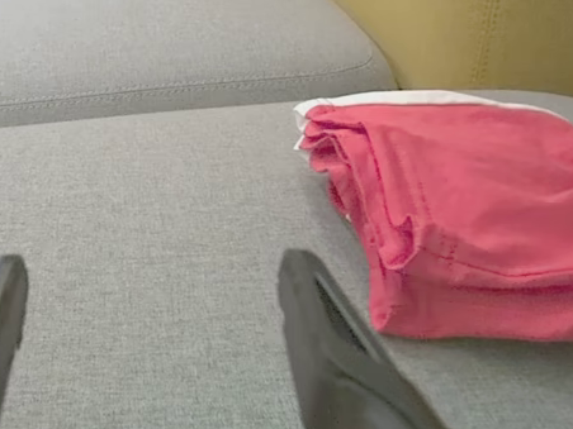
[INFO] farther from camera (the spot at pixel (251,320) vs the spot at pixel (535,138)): spot at pixel (535,138)
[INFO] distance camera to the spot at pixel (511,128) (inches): 13.4
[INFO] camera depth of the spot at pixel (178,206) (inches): 12.4
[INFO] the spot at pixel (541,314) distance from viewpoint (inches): 9.4
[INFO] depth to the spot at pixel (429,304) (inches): 9.5
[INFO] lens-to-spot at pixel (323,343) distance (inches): 3.5
